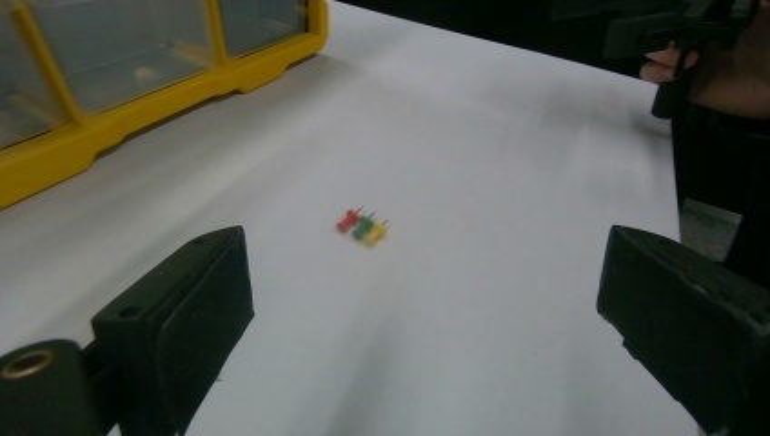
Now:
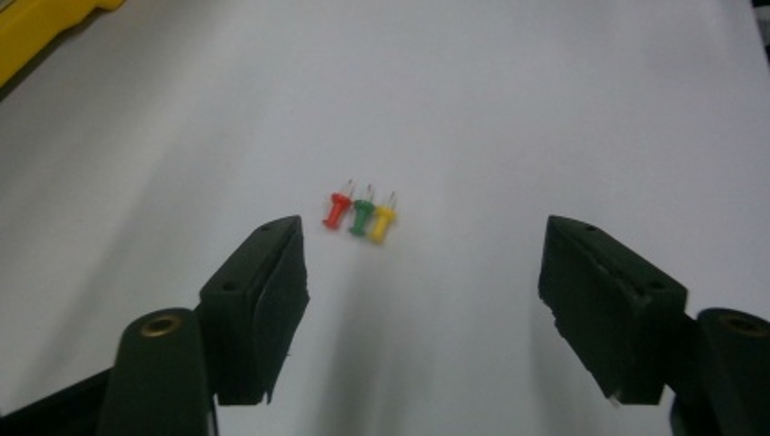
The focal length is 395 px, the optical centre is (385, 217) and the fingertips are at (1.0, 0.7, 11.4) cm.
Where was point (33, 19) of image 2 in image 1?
[202, 86]
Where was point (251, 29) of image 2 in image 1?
[326, 118]
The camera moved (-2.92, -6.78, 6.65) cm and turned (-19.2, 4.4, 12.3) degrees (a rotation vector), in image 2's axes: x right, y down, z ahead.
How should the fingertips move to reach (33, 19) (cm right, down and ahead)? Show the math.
Match in image 1: (202, 86)
Lens distortion: small
Without the rotation = (202, 86) rotated by (19.2, -4.4, -12.3) degrees = (80, -36)
Parallax in y = -36 - 19 = -55 px
Pixels from centre = -36 - 217 = -253 px
Depth = (focal length * move down - pixels from centre * move ahead) / parallax = (395 * (-6.78) - (-253) * 6.65) / (-55) = (-2678.1 - (-1682.45)) / (-55) = -995.65 / (-55) = 18.1 cm
Right of the camera = (x - centre x) * depth / focal length = (33 - 385) * 18.1 / 395 = -16.1 cm
Down from the camera = (y - centre y) * depth / focal length = (19 - 217) * 18.1 / 395 = -9.1 cm
From the fingertips = (right, down, depth) - fingertips = (-16.1, -9.1, 18.1) - (1.0, 0.7, 11.4) = (-17.1, -9.8, 6.7) cm
Between the fingers? no
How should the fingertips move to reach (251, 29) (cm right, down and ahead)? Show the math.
Match in image 1: (326, 118)
Lens distortion: small
Without the rotation = (326, 118) rotated by (19.2, -4.4, -12.3) degrees = (244, -22)
Parallax in y = -22 - 29 = -51 px
Pixels from centre = -22 - 217 = -239 px
Depth = (focal length * move down - pixels from centre * move ahead) / parallax = (395 * (-6.78) - (-239) * 6.65) / (-51) = (-2678.1 - (-1589.35)) / (-51) = -1088.75 / (-51) = 21.3 cm
Right of the camera = (x - centre x) * depth / focal length = (251 - 385) * 21.3 / 395 = -7.2 cm
Down from the camera = (y - centre y) * depth / focal length = (29 - 217) * 21.3 / 395 = -10.1 cm
From the fingertips = (right, down, depth) - fingertips = (-7.2, -10.1, 21.3) - (1.0, 0.7, 11.4) = (-8.2, -10.8, 9.9) cm
Between the fingers? no
